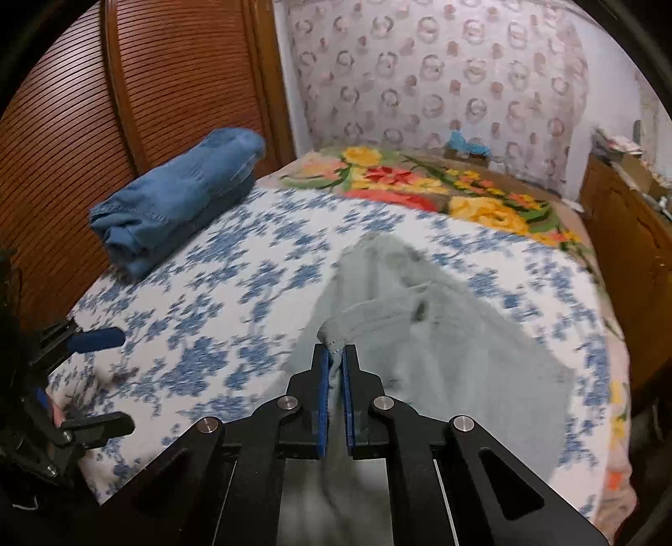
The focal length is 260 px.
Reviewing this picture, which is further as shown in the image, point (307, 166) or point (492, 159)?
point (492, 159)

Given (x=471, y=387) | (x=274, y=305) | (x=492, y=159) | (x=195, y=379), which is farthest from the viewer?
(x=492, y=159)

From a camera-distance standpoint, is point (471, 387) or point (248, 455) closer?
point (248, 455)

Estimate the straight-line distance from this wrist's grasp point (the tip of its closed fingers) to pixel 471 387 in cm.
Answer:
10.4

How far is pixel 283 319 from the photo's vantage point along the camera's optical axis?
22.9cm

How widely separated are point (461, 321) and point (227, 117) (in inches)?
46.88

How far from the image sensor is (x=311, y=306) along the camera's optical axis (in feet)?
0.773

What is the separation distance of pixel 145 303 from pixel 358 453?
1.016 ft

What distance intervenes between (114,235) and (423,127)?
2.014 m

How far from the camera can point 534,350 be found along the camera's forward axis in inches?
6.68

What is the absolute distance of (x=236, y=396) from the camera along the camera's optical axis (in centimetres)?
18.1

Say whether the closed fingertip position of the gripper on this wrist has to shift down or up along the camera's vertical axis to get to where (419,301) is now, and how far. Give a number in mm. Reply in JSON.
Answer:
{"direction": "up", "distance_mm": 27}

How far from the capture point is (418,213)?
1.034 feet

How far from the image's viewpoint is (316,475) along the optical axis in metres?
0.129

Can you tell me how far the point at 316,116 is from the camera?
1.895 metres

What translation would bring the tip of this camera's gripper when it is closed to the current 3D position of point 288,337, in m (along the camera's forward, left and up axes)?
(0.086, 0.038, -0.004)

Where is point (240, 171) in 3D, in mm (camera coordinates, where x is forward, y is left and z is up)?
(353, 141, 179)

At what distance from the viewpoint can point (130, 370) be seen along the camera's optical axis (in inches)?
7.83

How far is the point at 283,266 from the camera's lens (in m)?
0.277

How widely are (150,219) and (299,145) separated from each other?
221.2 cm

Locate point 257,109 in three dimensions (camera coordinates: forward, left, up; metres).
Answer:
(1.031, 0.368, 0.886)

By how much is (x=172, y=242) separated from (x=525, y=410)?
42.5 cm

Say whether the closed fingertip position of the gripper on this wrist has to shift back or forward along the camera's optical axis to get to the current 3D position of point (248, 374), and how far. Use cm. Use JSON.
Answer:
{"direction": "forward", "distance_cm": 6.5}

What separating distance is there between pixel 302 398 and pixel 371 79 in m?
2.152

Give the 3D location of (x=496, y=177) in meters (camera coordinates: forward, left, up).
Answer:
(1.031, -0.814, 0.559)

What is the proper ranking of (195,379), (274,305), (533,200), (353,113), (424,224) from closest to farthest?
(195,379), (274,305), (424,224), (533,200), (353,113)

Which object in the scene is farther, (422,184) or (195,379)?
(422,184)
